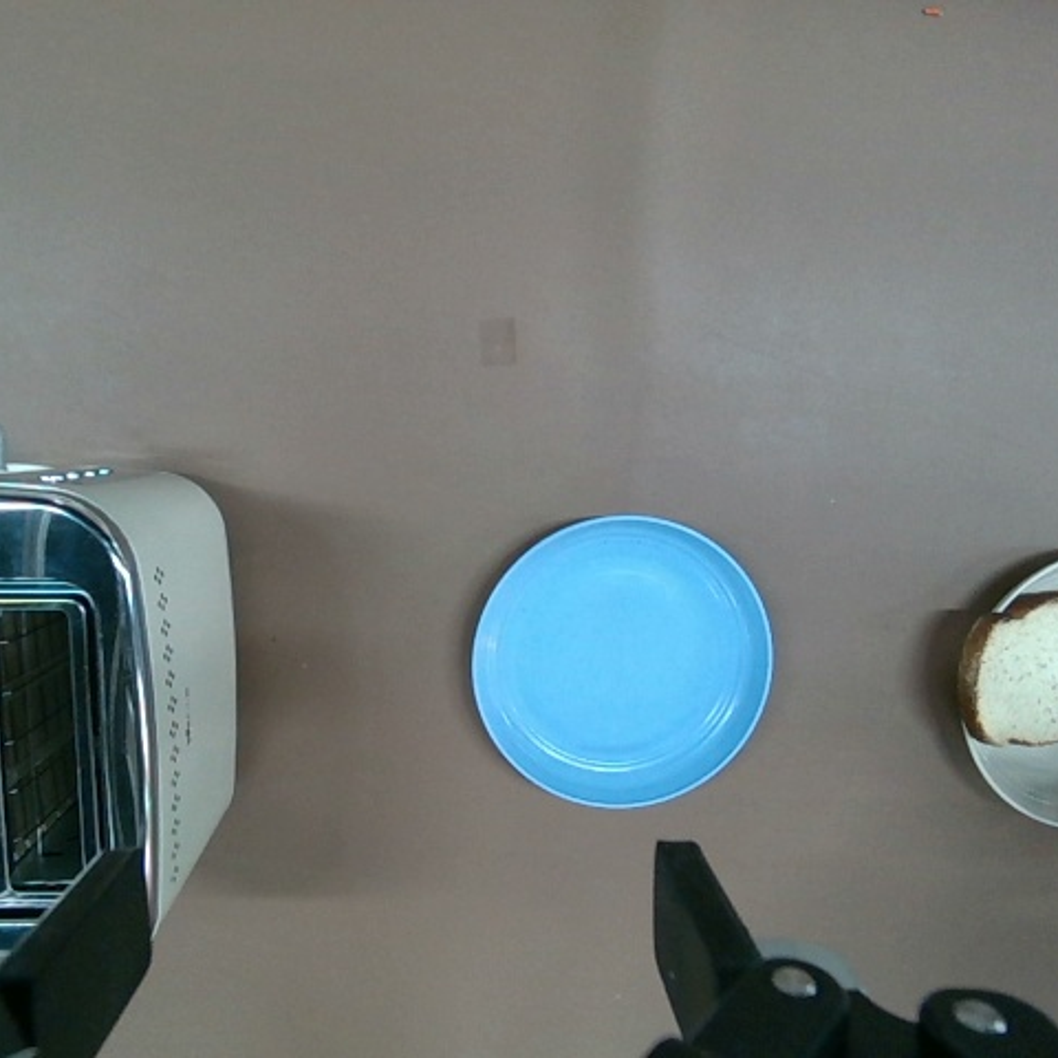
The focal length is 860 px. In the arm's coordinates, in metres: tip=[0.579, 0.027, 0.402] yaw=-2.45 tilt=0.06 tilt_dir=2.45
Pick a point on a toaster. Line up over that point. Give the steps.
Toaster: pixel (80, 583)
Going straight down, the gripper lands at: (438, 541)
Offset right in the picture ≈ -0.159 m
Offset up in the picture ≈ 0.012 m, ignoring height (the point only appears below the landing spot because of the viewpoint)
Picture right, in the arm's axes = (cos(yaw), sin(yaw)) = (cos(-2.45), sin(-2.45)) = (-0.770, -0.638)
Picture up, in the arm's axes = (-sin(yaw), cos(yaw)) = (0.638, -0.770)
Move = offset right × picture right + offset up × picture up = -0.159 × (-0.770, -0.638) + 0.012 × (0.638, -0.770) = (0.130, 0.092) m
Goal = tip + move = (0.579, 0.027) + (0.130, 0.092) = (0.709, 0.119) m
Length of the move = √(0.130² + 0.092²) = 0.159 m
Lined up before the move (within 0.02 m)? 0.159 ≥ 0.02, so no
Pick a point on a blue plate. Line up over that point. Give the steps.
Blue plate: pixel (622, 640)
Going straight down, the gripper lands at: (438, 541)
Offset right in the picture ≈ 0.122 m
Offset up in the picture ≈ -0.070 m
Picture right, in the arm's axes = (cos(yaw), sin(yaw)) = (cos(-2.45), sin(-2.45)) = (-0.770, -0.638)
Picture up, in the arm's axes = (-sin(yaw), cos(yaw)) = (0.638, -0.770)
Move = offset right × picture right + offset up × picture up = 0.122 × (-0.770, -0.638) + (-0.070) × (0.638, -0.770) = (-0.139, -0.024) m
Goal = tip + move = (0.579, 0.027) + (-0.139, -0.024) = (0.440, 0.003) m
Length of the move = √((-0.139)² + (-0.024)²) = 0.141 m
Lined up before the move (within 0.02 m)? 0.141 ≥ 0.02, so no
